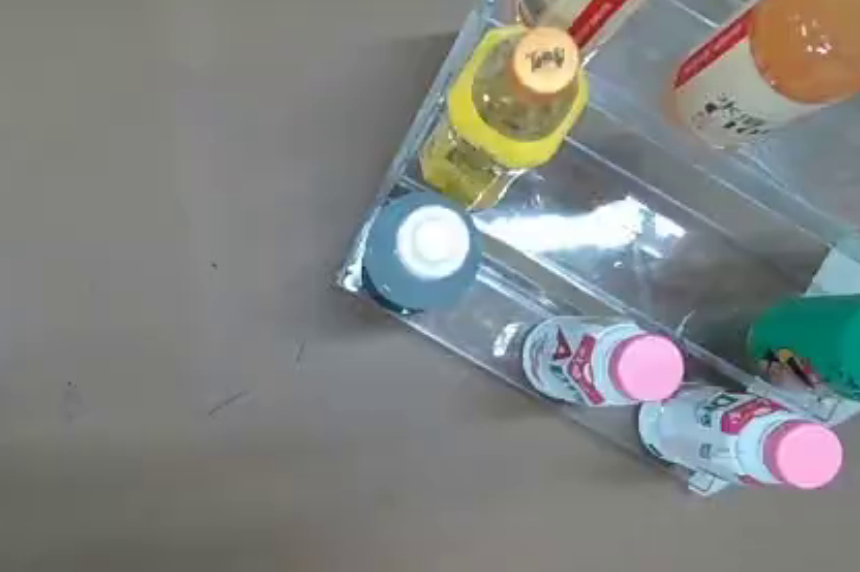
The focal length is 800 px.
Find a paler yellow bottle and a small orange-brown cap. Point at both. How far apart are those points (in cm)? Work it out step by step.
Paler yellow bottle: at (517, 96), depth ≈ 35.0 cm
Small orange-brown cap: at (544, 60), depth ≈ 33.8 cm
Offset in the image plane ≈ 1.4 cm
Depth offset = 35.0 - 33.8 = 1.2 cm
Straight-line distance = sqrt(offset in the image plane^2 + depth offset^2) = sqrt(1.4^2 + 1.2^2) = 1.8 cm
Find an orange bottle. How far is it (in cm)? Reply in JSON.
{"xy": [848, 9], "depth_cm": 30.3}
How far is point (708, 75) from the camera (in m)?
0.395
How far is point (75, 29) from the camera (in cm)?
63.5
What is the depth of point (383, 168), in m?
0.644
